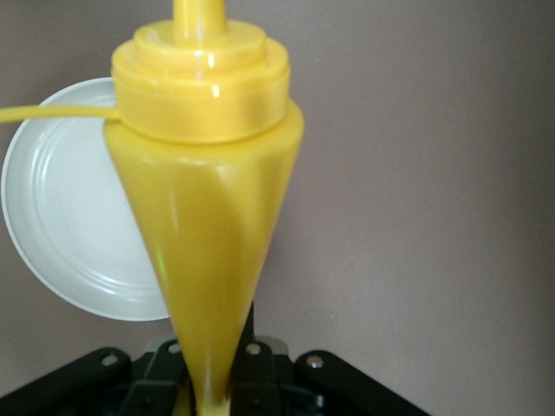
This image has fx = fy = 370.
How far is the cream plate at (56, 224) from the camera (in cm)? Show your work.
True span ≈ 17.0 cm
Opposite edges: (36, 120), (102, 316)
Span in pixels = √((102 − 36)² + (316 − 120)²) = 207 px
Depth = focal length × true span / span in pixels = 370 × 17.0 / 207 = 30.4 cm
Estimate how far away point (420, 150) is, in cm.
30.6
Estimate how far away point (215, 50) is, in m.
0.08
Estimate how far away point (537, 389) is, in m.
0.36
